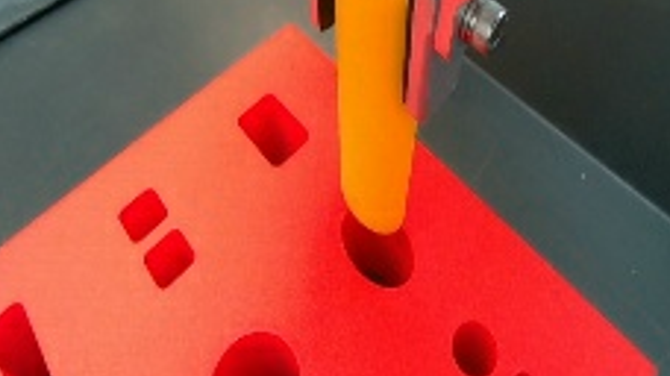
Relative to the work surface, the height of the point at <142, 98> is 0 cm.
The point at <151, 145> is 5 cm above the work surface.
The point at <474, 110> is 0 cm above the work surface.
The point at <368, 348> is 5 cm above the work surface.
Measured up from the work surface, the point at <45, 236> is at 5 cm.
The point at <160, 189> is 5 cm above the work surface.
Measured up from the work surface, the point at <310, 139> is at 5 cm.
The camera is 23 cm above the work surface.
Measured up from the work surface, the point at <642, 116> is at 3 cm.
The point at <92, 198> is 5 cm above the work surface.
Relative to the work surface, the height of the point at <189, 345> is 5 cm.
